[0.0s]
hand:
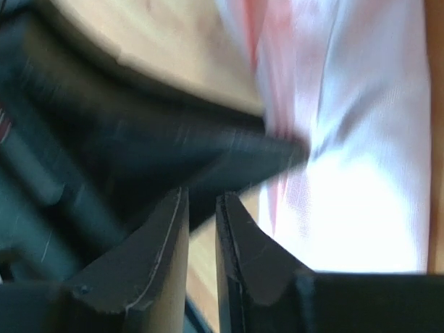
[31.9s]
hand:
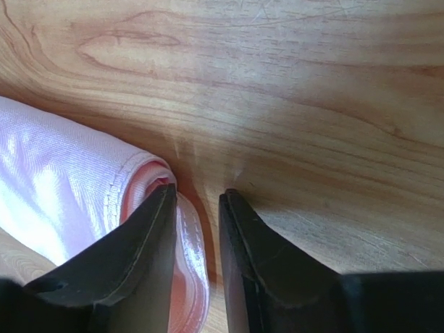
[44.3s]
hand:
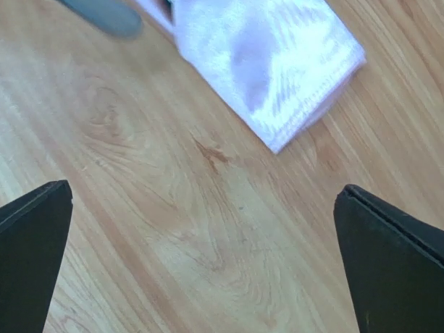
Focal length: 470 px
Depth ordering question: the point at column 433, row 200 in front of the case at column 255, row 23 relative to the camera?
No
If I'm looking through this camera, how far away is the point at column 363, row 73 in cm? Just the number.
31
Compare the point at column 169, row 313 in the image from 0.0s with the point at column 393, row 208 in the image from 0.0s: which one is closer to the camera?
point at column 169, row 313 in the image from 0.0s
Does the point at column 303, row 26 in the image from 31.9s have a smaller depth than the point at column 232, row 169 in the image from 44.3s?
Yes
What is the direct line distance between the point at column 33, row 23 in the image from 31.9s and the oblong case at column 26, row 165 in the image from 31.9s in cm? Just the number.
6
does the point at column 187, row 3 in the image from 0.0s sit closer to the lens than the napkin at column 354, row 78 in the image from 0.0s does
No
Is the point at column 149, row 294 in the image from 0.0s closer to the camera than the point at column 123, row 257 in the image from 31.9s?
Yes
